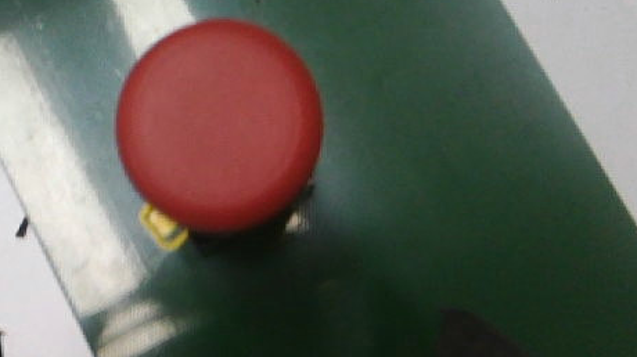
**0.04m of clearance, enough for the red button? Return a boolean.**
True

